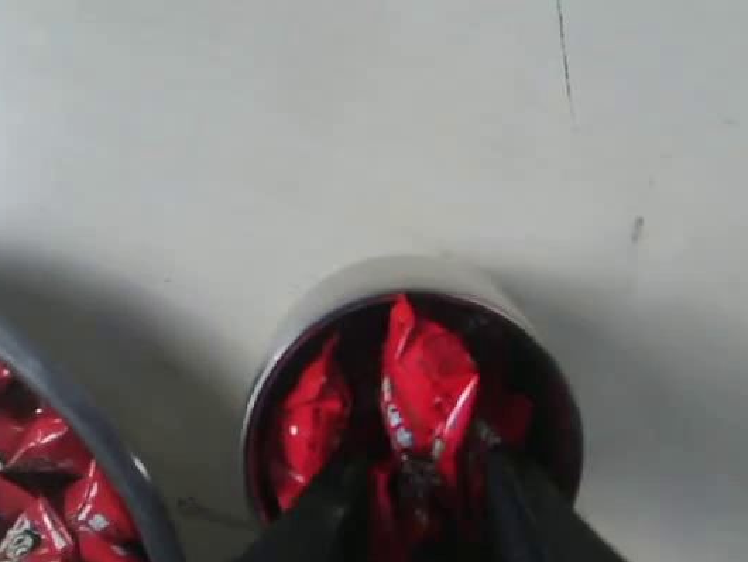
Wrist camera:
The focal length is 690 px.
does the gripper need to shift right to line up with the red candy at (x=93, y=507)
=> nope
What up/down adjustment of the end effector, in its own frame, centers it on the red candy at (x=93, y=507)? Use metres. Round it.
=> down by 0.05 metres
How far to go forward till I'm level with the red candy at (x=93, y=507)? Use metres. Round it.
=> 0.06 metres
